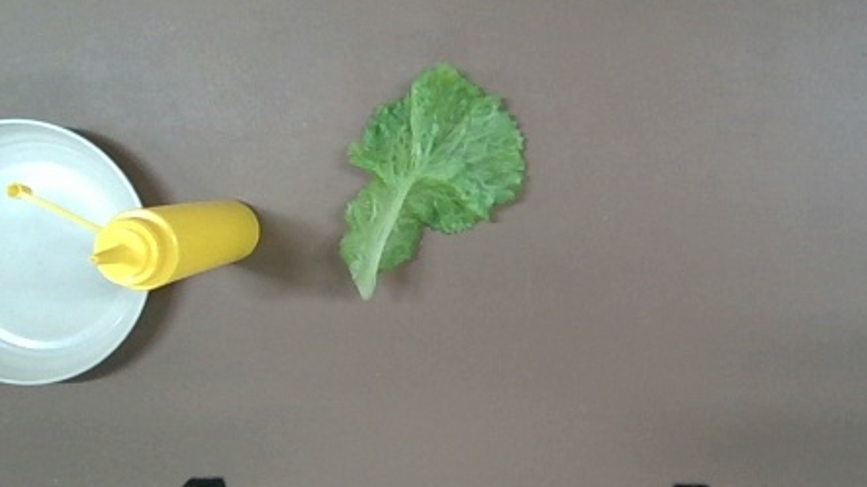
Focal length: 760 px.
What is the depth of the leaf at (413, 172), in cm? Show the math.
Real size ≈ 14.3 cm
Edges: (344, 219), (505, 112)
Size in the image = √((505 - 344)² + (219 - 112)²) = 193 px
Distance from the camera = focal length · real size / size in the image = 760 · 14.3 / 193 = 56.3 cm
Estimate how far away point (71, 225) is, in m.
0.573
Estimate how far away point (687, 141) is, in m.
0.557
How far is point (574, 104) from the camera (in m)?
0.559
